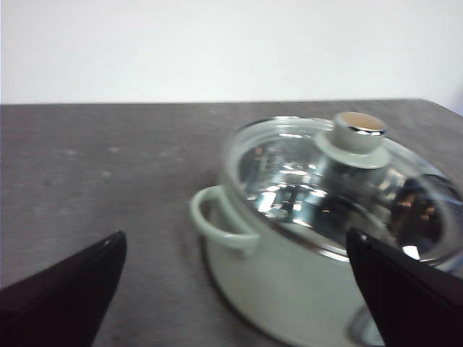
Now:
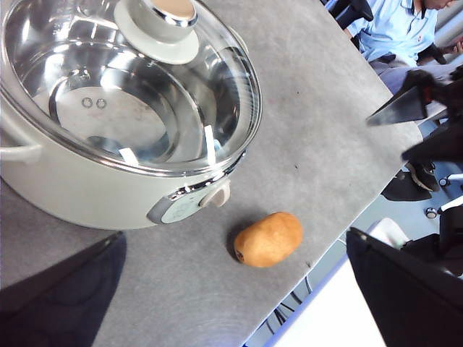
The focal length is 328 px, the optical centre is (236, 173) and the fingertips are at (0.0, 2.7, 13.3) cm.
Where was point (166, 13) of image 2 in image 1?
[359, 128]
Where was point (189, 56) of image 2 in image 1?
[380, 161]
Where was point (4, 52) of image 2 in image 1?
[238, 175]
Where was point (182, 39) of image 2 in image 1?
[373, 149]
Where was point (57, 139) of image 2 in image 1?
[275, 227]
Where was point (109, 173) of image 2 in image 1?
[315, 263]
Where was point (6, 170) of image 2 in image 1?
[222, 271]
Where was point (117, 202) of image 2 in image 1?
[318, 303]
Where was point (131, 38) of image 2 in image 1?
[330, 153]
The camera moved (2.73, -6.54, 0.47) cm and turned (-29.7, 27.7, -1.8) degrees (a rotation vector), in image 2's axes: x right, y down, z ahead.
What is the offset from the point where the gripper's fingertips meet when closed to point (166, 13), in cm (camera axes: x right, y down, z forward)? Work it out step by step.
Same point in image 1: (359, 128)
Lens distortion: small
With the camera's turn undone = (359, 128) rotated by (29.7, -27.7, 1.8) degrees = (205, -69)
Parallax in y = -69 - 13 = -82 px
Pixels from centre = -69 - 173 = -242 px
Depth = (focal length * move down - pixels from centre * move ahead) / parallax = (328 * (-6.54) - (-242) * 0.47) / (-82) = (-2145.12 - (-113.74)) / (-82) = -2031.38 / (-82) = 24.8 cm
Right of the camera = (x - centre x) * depth / focal length = (166 - 236) * 24.8 / 328 = -5.3 cm
Down from the camera = (y - centre y) * depth / focal length = (13 - 173) * 24.8 / 328 = -12.1 cm
From the fingertips = (right, down, depth) - fingertips = (-5.3, -12.1, 24.8) - (0.0, 2.7, 13.3) = (-5.3, -14.8, 11.5) cm
If I closed now, would that point be between the fingertips? no
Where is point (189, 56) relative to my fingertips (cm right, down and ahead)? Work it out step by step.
Same point in image 1: (380, 161)
Lens distortion: small
With the camera's turn undone = (380, 161) rotated by (29.7, -27.7, 1.8) degrees = (222, -21)
Parallax in y = -21 - 56 = -77 px
Pixels from centre = -21 - 173 = -194 px
Depth = (focal length * move down - pixels from centre * move ahead) / parallax = (328 * (-6.54) - (-194) * 0.47) / (-77) = (-2145.12 - (-91.18)) / (-77) = -2053.94 / (-77) = 26.7 cm
Right of the camera = (x - centre x) * depth / focal length = (189 - 236) * 26.7 / 328 = -3.8 cm
Down from the camera = (y - centre y) * depth / focal length = (56 - 173) * 26.7 / 328 = -9.5 cm
From the fingertips = (right, down, depth) - fingertips = (-3.8, -9.5, 26.7) - (0.0, 2.7, 13.3) = (-3.8, -12.2, 13.4) cm
If I closed now, would that point be between the fingertips? no
